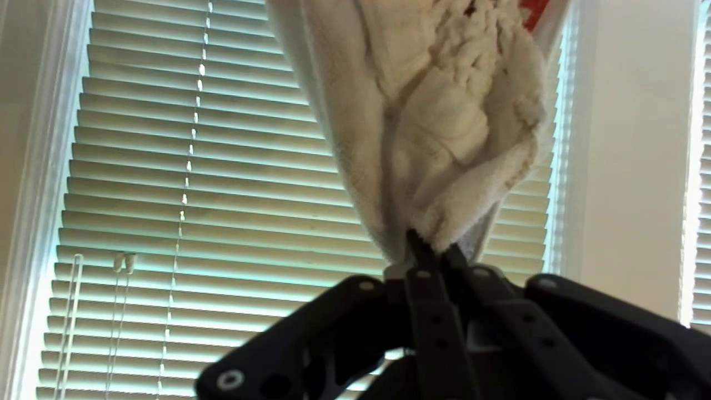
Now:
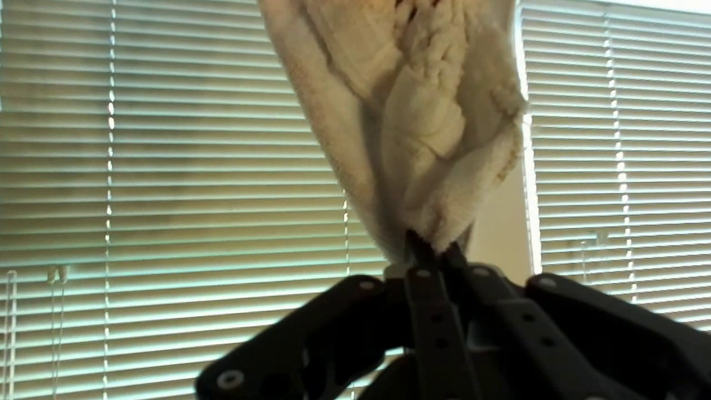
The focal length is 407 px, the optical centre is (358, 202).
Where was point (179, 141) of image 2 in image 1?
[266, 128]
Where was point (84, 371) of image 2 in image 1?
[140, 366]
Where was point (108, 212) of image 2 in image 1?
[182, 200]
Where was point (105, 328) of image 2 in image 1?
[166, 328]
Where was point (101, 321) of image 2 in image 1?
[163, 320]
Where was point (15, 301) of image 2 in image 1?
[79, 284]
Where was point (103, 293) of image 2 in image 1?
[168, 289]
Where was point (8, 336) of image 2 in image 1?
[67, 321]
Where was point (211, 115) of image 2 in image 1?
[305, 101]
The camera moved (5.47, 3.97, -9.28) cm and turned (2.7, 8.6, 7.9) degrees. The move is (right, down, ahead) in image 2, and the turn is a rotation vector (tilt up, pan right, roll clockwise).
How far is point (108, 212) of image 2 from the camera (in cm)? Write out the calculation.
Match in image 1: (182, 200)
Lens distortion: small
With the camera's turn undone = (182, 200) rotated by (-2.7, -8.6, -7.9) degrees = (106, 251)
Disparity in y = 251 − 212 = 39 px
Pixels from centre = 251 − 202 = 49 px
Depth = (focal length × move down − pixels from centre × move ahead) ÷ disparity = (407 × 3.97 − 49 × (-9.28)) ÷ 39 = (1615.79 − (-454.72)) ÷ 39 = 2070.51 ÷ 39 = 53.1 cm
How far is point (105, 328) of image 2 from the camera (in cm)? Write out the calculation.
Match in image 1: (166, 328)
Lens distortion: small
With the camera's turn undone = (166, 328) rotated by (-2.7, -8.6, -7.9) degrees = (104, 394)
Disparity in y = 394 − 328 = 66 px
Pixels from centre = 394 − 202 = 192 px
Depth = (focal length × move down − pixels from centre × move ahead) ÷ disparity = (407 × 3.97 − 192 × (-9.28)) ÷ 66 = (1615.79 − (-1781.76)) ÷ 66 = 3397.55 ÷ 66 = 51.5 cm
